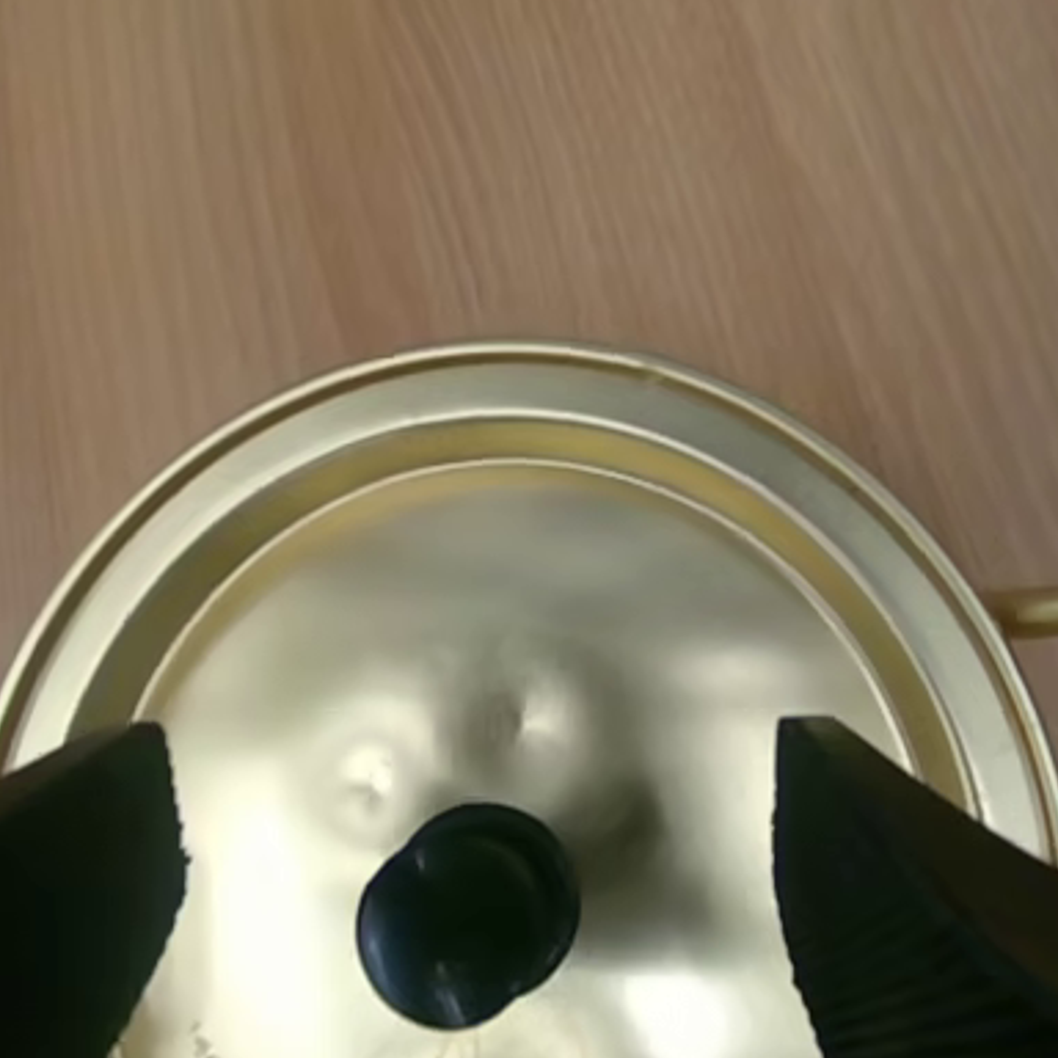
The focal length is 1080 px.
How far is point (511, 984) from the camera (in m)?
0.136
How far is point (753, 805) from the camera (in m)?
0.170
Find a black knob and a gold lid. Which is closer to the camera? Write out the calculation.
Black knob: at (467, 913), depth ≈ 13.7 cm
Gold lid: at (519, 615), depth ≈ 18.0 cm
Depths: 13.7 < 18.0
Closer: black knob
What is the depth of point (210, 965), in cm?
17.5
